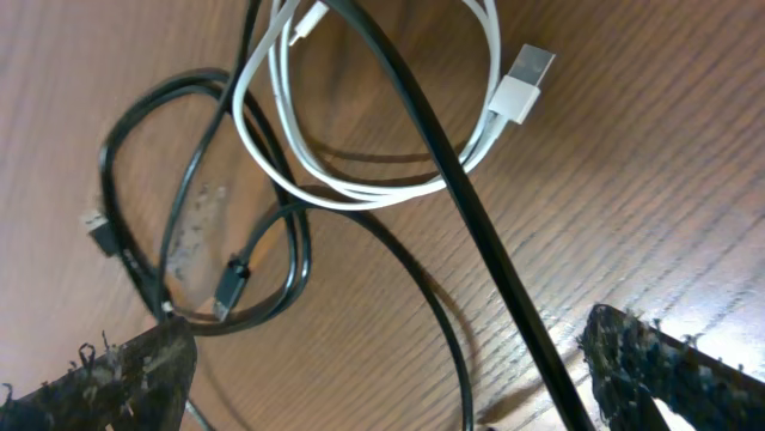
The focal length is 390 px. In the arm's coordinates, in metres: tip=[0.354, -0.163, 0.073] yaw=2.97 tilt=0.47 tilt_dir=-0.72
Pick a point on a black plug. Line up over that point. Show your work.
Black plug: at (234, 277)
Going straight down, the gripper lands at: (456, 260)
Error right in the picture ≈ -0.126 m
Error up in the picture ≈ -0.025 m
Picture right, in the arm's axes = (cos(yaw), sin(yaw)) = (cos(2.97), sin(2.97)) = (-0.985, 0.171)
Picture up, in the arm's axes = (-sin(yaw), cos(yaw)) = (-0.171, -0.985)
Move = error right × picture right + error up × picture up = -0.126 × (-0.985, 0.171) + (-0.025) × (-0.171, -0.985) = (0.128, 0.003) m
New position = tip + move = (0.354, -0.163) + (0.128, 0.003) = (0.482, -0.160) m
Distance to move = √(0.128² + 0.003²) = 0.128 m
Lined up before the move (within 0.02 m)? 0.128 ≥ 0.02, so no
